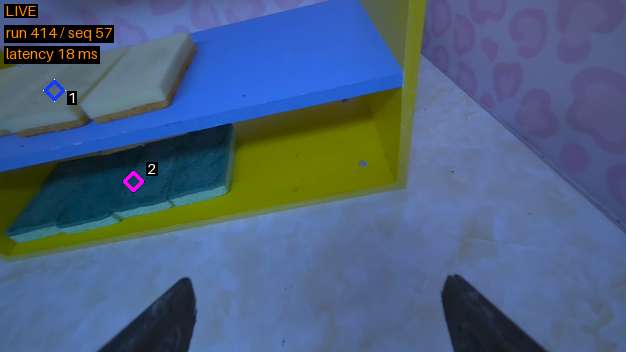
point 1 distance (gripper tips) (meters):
0.306
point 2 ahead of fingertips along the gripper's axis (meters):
0.226
